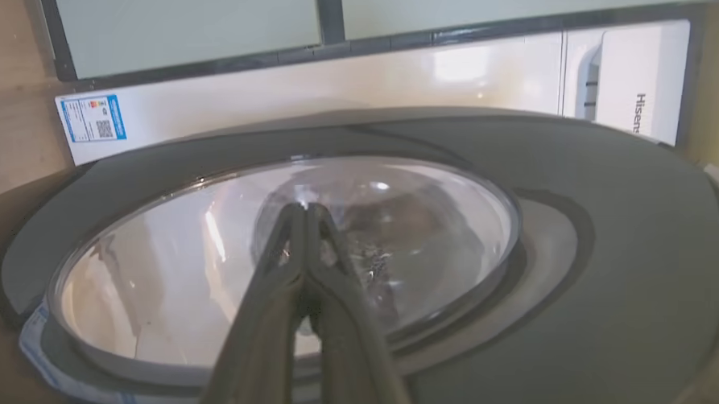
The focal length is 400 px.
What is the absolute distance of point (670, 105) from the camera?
43.6 cm

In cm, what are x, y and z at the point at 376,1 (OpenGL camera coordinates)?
(1.9, 22.4, -42.6)

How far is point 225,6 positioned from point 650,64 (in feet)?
1.549

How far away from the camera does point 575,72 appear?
0.424m

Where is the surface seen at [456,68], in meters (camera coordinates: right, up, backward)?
(0.107, 0.149, -0.440)

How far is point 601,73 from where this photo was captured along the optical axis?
42.1cm

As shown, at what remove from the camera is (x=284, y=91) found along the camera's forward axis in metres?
0.480

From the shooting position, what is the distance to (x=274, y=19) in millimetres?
450

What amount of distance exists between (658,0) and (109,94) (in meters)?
0.665

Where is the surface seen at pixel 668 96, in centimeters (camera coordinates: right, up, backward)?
(32.3, 11.0, -43.1)

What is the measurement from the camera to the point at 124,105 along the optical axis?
0.520 meters

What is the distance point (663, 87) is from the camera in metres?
0.425

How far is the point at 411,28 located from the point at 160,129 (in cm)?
36.3

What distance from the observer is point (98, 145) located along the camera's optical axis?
0.551 meters

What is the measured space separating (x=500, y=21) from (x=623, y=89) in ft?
0.474

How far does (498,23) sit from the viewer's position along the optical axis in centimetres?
41.8

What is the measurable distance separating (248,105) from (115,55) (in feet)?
0.681

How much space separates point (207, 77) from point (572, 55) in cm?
42.5
